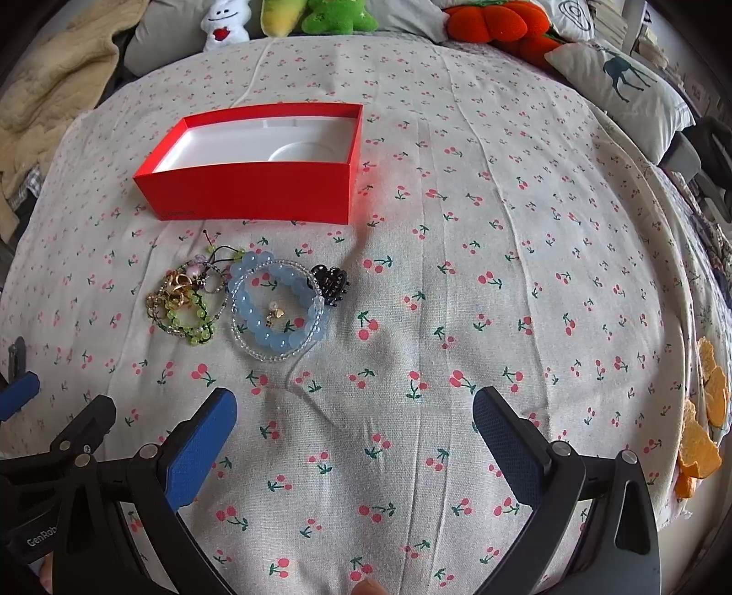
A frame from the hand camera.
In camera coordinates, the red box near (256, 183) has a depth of 17 cm.
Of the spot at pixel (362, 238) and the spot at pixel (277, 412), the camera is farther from the spot at pixel (362, 238).
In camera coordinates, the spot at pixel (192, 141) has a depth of 20 cm.
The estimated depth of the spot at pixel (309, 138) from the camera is 19 cm.
